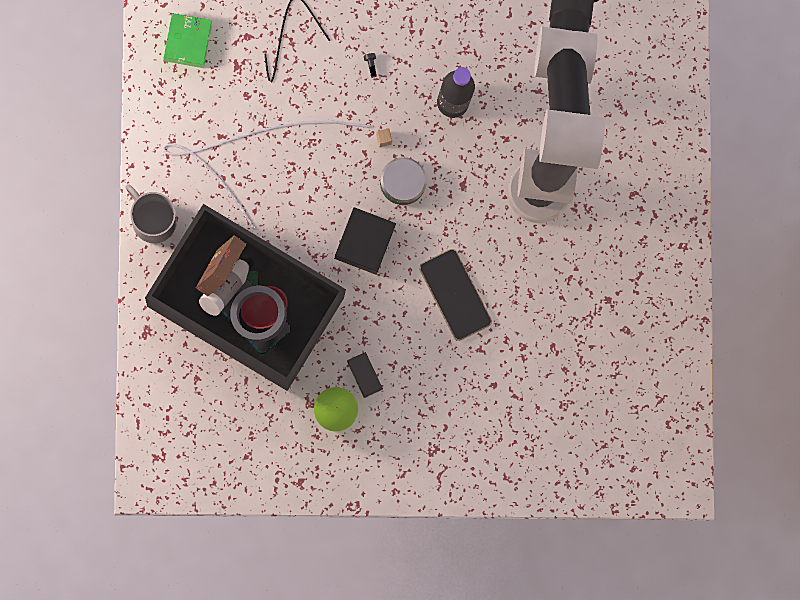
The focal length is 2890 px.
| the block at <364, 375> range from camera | 5.27 m. |
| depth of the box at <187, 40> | 5.33 m. |
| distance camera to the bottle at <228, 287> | 5.19 m. |
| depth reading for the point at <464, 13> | 5.39 m. |
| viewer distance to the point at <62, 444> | 5.92 m. |
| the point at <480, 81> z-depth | 5.38 m. |
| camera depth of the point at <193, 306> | 5.29 m. |
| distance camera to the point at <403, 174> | 5.31 m. |
